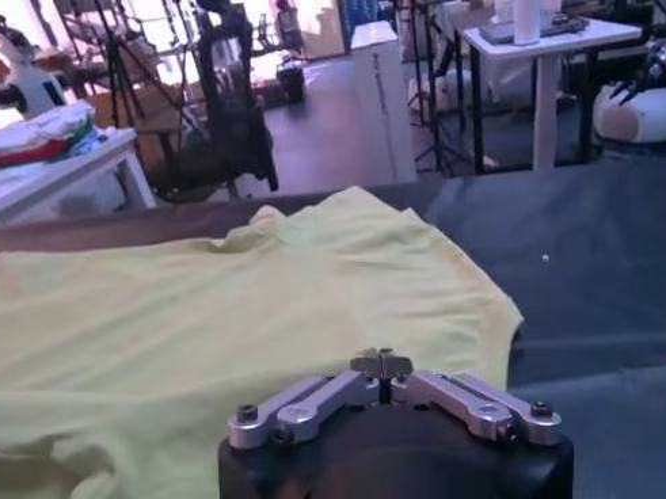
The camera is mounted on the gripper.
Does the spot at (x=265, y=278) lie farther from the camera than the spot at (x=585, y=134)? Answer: no
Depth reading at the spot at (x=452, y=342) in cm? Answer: The spot at (x=452, y=342) has a depth from the camera of 30.1cm.
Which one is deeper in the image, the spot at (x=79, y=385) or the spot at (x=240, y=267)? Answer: Of the spot at (x=240, y=267) and the spot at (x=79, y=385), the one with the larger depth is the spot at (x=240, y=267).
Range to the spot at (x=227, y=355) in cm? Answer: The depth of the spot at (x=227, y=355) is 33.9cm.
